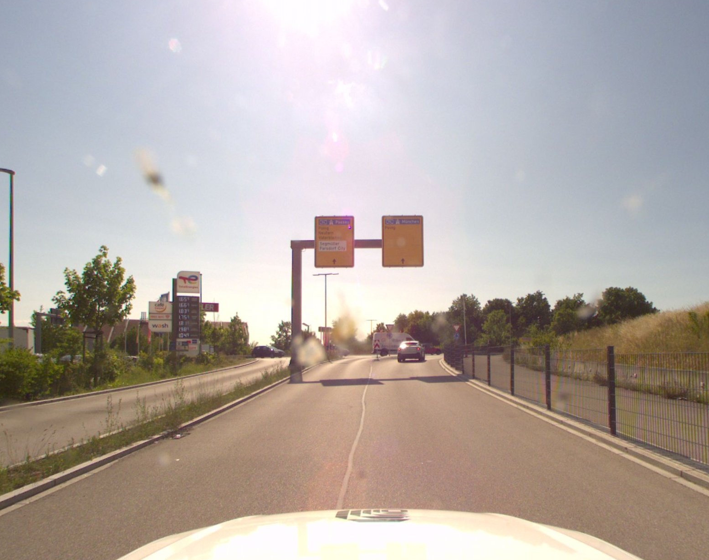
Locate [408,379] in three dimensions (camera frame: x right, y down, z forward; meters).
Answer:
(2.24, 4.03, 17.73)

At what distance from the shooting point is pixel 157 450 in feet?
21.6

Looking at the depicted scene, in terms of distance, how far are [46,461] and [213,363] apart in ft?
84.3

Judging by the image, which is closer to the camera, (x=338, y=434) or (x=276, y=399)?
(x=338, y=434)

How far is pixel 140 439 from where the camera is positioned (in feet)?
23.7

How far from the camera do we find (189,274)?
2841cm

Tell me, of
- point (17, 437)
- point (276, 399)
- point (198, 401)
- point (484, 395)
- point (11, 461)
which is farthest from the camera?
point (276, 399)

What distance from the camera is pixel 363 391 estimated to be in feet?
45.2

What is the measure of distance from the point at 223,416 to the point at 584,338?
28.7m

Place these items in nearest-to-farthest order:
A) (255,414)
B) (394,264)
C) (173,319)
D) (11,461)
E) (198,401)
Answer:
(11,461) < (255,414) < (198,401) < (394,264) < (173,319)

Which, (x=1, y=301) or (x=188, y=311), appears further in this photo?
(x=188, y=311)

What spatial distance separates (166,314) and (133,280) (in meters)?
8.07

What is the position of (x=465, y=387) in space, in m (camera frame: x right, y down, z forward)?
(3.64, 3.46, 14.02)

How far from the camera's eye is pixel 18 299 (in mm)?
12658

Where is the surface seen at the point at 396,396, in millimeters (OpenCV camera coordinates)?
(1206, 3295, 12333)

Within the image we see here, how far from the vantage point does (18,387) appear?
11.6 meters

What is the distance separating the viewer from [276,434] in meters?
7.51

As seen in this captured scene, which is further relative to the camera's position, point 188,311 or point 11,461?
point 188,311

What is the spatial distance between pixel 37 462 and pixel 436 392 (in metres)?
9.86

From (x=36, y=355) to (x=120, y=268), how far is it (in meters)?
6.54

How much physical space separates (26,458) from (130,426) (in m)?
1.92

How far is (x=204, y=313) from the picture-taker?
113 feet

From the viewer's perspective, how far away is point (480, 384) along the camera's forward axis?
1427 centimetres
